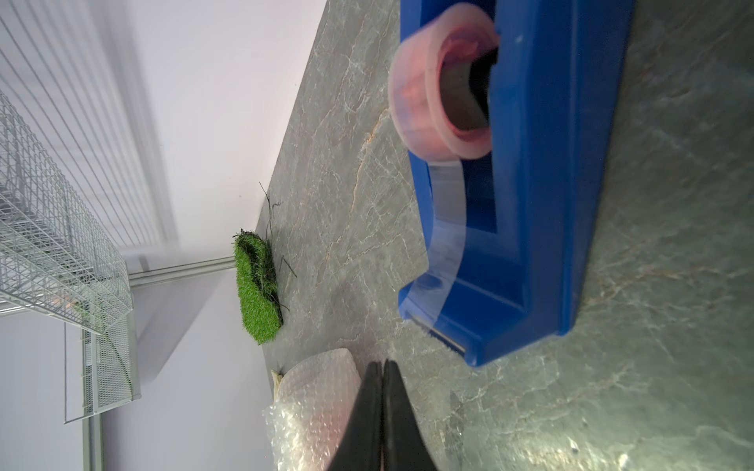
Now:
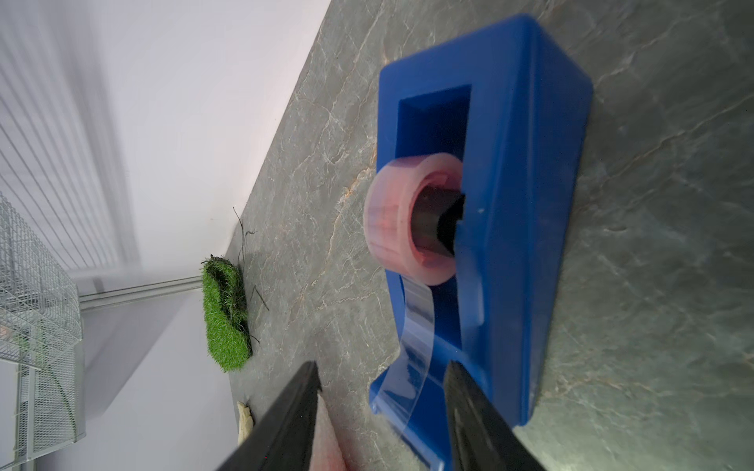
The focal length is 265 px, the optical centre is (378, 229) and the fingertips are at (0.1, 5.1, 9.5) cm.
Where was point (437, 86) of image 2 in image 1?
out of view
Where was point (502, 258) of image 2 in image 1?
[542, 106]
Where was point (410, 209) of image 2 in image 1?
[437, 73]
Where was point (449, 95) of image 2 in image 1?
out of view
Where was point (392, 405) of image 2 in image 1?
[421, 304]
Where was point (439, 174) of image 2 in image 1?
[468, 40]
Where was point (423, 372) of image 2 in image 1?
[454, 268]
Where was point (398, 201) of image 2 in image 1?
[423, 68]
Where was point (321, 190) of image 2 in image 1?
[343, 143]
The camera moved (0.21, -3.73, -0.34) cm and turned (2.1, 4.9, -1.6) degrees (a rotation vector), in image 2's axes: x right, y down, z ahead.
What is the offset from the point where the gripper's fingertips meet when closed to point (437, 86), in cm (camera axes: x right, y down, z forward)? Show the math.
In image 1: out of view, so can't triangulate
Depth ≈ 8.5 cm
Right of the camera ≈ 1.9 cm
Down from the camera ≈ -4.3 cm
Offset = (right, down, depth) - fingertips = (1.9, -4.3, 8.5) - (0.1, 5.1, 9.5) = (1.8, -9.4, -1.0) cm
Is that point where the fingertips would close? no
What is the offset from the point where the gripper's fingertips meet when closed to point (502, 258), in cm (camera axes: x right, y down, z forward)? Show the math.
In image 1: (542, 106)
Lens distortion: small
Corrected for the turn = (542, 106) rotated by (-2.1, -4.9, 1.6) degrees = (513, 127)
Parallax in y = 127 - 258 = -131 px
Pixels from centre = 127 - 229 = -102 px
Depth = (focal length · move down - pixels from centre · move ahead) / parallax = (265 · (-3.73) - (-102) · (-0.34)) / (-131) = (-988.45 - 34.68) / (-131) = -1023.13 / (-131) = 7.8 cm
Right of the camera = (x - centre x) · depth / focal length = (502 - 378) · 7.8 / 265 = 3.6 cm
Down from the camera = (y - centre y) · depth / focal length = (258 - 229) · 7.8 / 265 = 0.9 cm
Offset = (right, down, depth) - fingertips = (3.6, 0.9, 7.8) - (0.1, 5.1, 9.5) = (3.5, -4.2, -1.7) cm
Is that point where the fingertips would close? no
